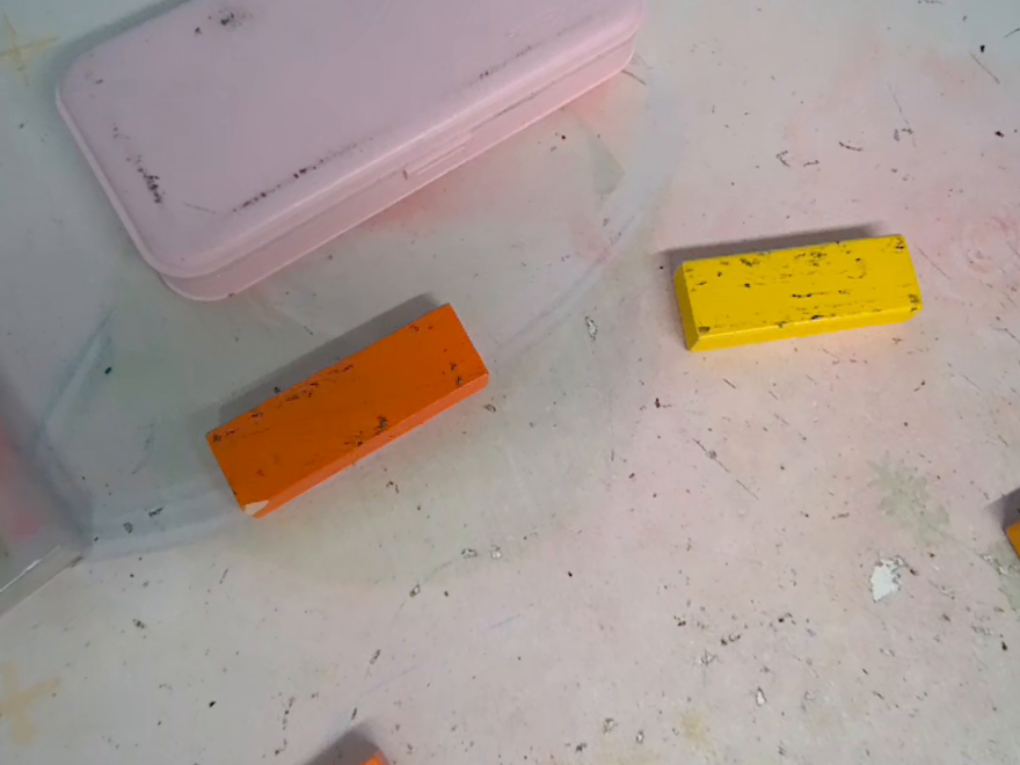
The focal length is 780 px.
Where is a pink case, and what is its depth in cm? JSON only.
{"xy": [327, 82], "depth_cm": 26.7}
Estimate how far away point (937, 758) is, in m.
0.264
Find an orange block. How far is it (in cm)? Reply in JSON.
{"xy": [281, 449], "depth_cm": 25.1}
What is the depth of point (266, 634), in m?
0.249
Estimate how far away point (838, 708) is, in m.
0.264
